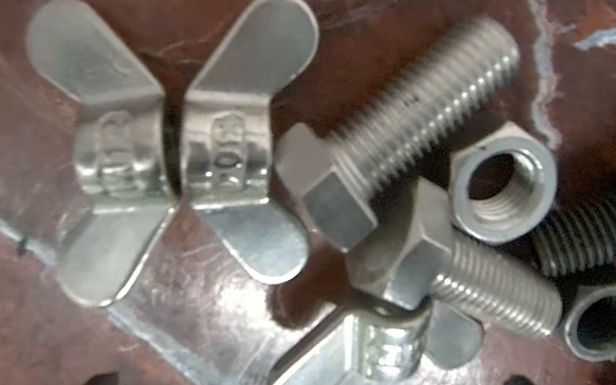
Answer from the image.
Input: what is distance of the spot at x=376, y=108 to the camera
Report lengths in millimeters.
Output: roughly 94 mm
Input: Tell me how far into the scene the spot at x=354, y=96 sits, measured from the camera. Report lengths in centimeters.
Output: roughly 10.6 cm
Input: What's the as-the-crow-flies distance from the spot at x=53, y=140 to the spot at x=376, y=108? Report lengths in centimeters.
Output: roughly 6.7 cm
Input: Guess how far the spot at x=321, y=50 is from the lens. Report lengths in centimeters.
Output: roughly 10.1 cm
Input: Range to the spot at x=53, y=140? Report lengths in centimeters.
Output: roughly 10.4 cm
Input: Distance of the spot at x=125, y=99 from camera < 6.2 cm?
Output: no
